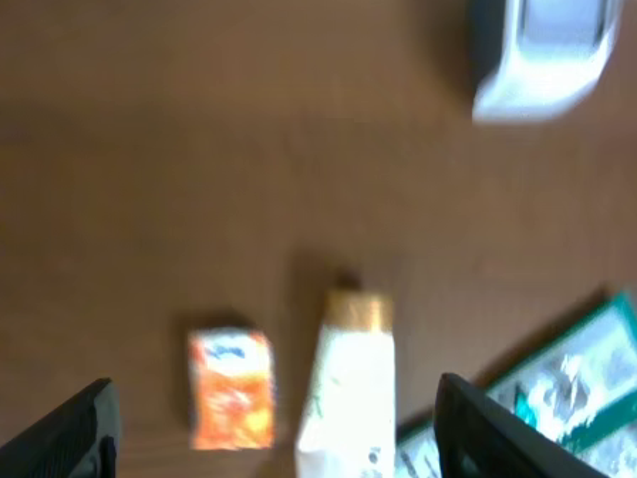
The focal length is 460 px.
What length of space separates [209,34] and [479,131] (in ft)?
0.778

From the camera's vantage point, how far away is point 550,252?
0.407 m

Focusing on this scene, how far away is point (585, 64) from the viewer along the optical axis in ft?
1.193

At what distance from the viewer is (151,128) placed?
336mm

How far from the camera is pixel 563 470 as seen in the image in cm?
6.5

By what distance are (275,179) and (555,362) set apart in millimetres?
262

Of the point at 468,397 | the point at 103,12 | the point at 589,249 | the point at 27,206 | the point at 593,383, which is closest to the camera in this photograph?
the point at 468,397

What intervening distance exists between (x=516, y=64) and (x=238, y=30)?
0.212m

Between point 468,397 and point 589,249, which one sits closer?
point 468,397

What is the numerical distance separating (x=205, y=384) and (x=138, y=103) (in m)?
0.210

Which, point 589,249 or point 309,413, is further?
point 589,249

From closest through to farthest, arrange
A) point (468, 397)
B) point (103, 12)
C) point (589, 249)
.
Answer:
point (468, 397) < point (103, 12) < point (589, 249)

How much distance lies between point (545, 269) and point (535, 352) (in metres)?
0.069

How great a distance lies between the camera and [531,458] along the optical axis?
0.219 feet

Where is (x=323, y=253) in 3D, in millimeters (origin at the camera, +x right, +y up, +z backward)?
(3, -12, -357)

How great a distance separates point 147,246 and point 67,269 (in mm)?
57

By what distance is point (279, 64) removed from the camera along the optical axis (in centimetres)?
36.7

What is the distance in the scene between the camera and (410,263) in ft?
1.227

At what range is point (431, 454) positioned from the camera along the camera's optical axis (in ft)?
1.137

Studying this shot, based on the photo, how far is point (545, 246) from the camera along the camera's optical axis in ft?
1.333

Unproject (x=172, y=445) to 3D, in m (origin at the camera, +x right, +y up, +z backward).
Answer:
(-0.102, -0.145, -0.315)

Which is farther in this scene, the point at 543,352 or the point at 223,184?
the point at 543,352

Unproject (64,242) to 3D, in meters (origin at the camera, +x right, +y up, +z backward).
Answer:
(-0.180, -0.003, -0.312)
